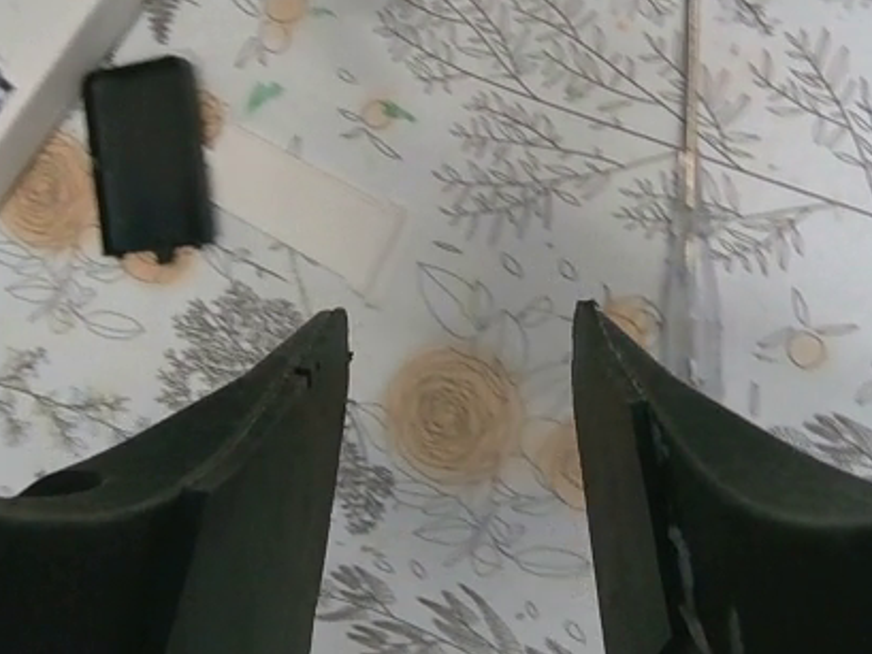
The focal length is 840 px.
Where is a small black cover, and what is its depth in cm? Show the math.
Location: (141, 107)
Edge pixels: (137, 65), (161, 260)
Size in the image = √((161 − 137)² + (260 − 65)²) = 196 px
Physical size ≈ 5.8 cm
Depth = focal length × physical size / size in the image = 840 × 5.8 / 196 = 24.9 cm
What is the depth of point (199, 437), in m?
0.089
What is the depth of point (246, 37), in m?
0.246
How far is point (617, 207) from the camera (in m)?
0.226
